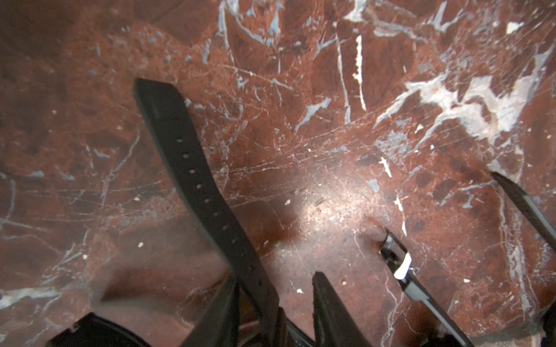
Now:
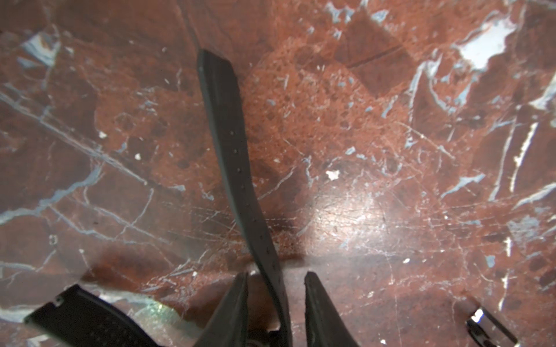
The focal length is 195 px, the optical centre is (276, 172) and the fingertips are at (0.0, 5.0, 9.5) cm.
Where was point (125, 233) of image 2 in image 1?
[3, 230]
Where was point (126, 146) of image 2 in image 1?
out of view
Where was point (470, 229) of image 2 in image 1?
[339, 157]
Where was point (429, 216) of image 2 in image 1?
[292, 152]
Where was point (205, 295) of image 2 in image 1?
[103, 276]
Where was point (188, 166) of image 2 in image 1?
[38, 152]
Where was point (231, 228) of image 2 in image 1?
[101, 203]
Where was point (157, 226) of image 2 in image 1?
[31, 216]
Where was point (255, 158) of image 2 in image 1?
[98, 130]
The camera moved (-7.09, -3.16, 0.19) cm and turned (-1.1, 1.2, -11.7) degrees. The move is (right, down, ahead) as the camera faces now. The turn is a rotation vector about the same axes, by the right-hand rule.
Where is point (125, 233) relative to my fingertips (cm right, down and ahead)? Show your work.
Match in image 1: (3, 230)
Lens distortion: small
Without the rotation = (3, 230) rotated by (1.1, -1.2, 11.7) degrees = (-15, 169)
Disparity in x = -15 - 125 = -140 px
Pixels from centre = -15 - 276 = -291 px
Depth = (focal length · move right - pixels from centre · move ahead) / disparity = (195 · (-7.09) - (-291) · 0.19) / (-140) = (-1382.55 - (-55.29)) / (-140) = -1327.26 / (-140) = 9.5 cm
Right of the camera ≈ -7.4 cm
Down from the camera ≈ 2.8 cm
Offset = (right, down, depth) - fingertips = (-7.4, 2.8, 9.5) - (0.0, 5.0, 9.5) = (-7.4, -2.2, 0.0) cm
Between the fingers? no
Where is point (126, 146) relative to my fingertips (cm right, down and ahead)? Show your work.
Match in image 1: out of view, so can't triangulate
Depth ≈ 8.4 cm
Right of the camera = (x - centre x) · depth / focal length = (126 - 276) · 8.4 / 195 = -6.5 cm
Down from the camera = (y - centre y) · depth / focal length = (146 - 172) · 8.4 / 195 = -1.1 cm
Offset = (right, down, depth) - fingertips = (-6.5, -1.1, 8.4) - (0.0, 5.0, 9.5) = (-6.5, -6.1, -1.1) cm
Between the fingers? no
